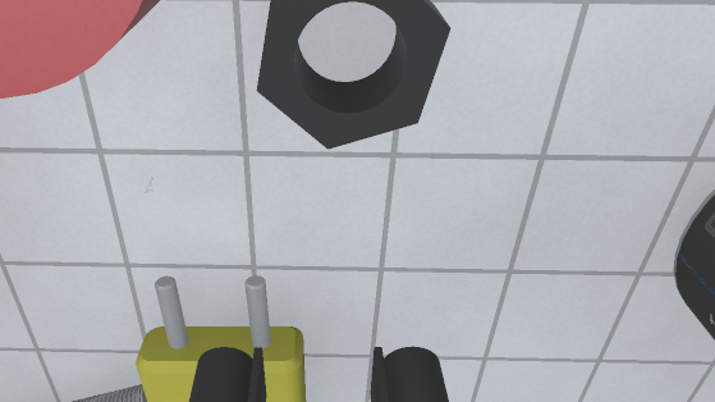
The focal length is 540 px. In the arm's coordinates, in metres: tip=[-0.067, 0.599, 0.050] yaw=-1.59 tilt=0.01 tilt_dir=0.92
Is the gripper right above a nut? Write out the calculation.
Nut: pixel (365, 96)
Spot straight below the gripper: (318, 302)
Gap right in the picture ≈ 0.007 m
Gap up in the picture ≈ 0.053 m
Picture right, in the arm's axes = (cos(yaw), sin(yaw)) = (cos(-1.59), sin(-1.59)) = (-0.019, -1.000)
Picture up, in the arm's axes = (-sin(yaw), cos(yaw)) = (1.000, -0.019)
Move = gap right × picture right + gap up × picture up = 0.007 × (-0.019, -1.000) + 0.053 × (1.000, -0.019) = (0.053, -0.008) m
New position = tip + move = (-0.067, 0.599) + (0.053, -0.008) = (-0.014, 0.591) m
Length of the move = √(0.053² + (-0.008)²) = 0.054 m
Lined up (within 0.02 m)? 0.054 ≥ 0.02, so no
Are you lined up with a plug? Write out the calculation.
Plug: pixel (183, 350)
Spot straight below the gripper: (318, 302)
Gap right in the picture ≈ -0.031 m
Gap up in the picture ≈ -0.007 m
Picture right, in the arm's axes = (cos(yaw), sin(yaw)) = (cos(-1.59), sin(-1.59)) = (-0.019, -1.000)
Picture up, in the arm's axes = (-sin(yaw), cos(yaw)) = (1.000, -0.019)
Move = gap right × picture right + gap up × picture up = -0.031 × (-0.019, -1.000) + (-0.007) × (1.000, -0.019) = (-0.006, 0.031) m
New position = tip + move = (-0.067, 0.599) + (-0.006, 0.031) = (-0.073, 0.630) m
Length of the move = √((-0.006)² + 0.031²) = 0.032 m
Lined up (within 0.02 m)? 0.032 ≥ 0.02, so no
